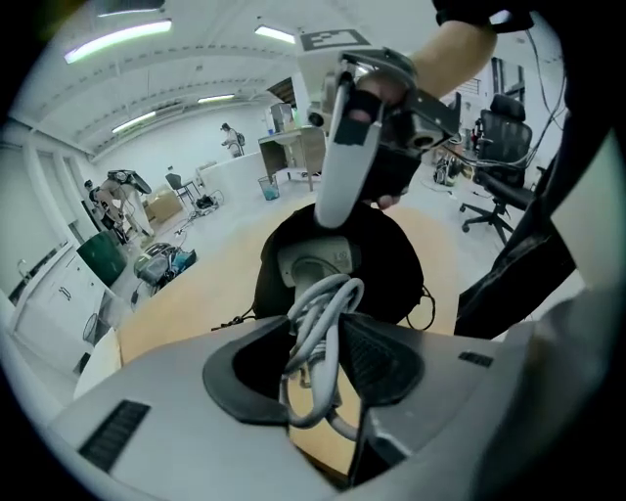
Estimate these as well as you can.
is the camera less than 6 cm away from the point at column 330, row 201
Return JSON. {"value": false}
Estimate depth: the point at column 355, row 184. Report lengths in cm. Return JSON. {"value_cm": 8.3}
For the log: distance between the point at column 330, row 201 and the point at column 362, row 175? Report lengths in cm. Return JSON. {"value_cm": 2.5}
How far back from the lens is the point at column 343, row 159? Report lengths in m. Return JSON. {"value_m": 0.077}
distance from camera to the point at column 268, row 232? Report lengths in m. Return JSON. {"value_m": 0.359}
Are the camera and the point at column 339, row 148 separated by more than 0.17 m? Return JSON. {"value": false}
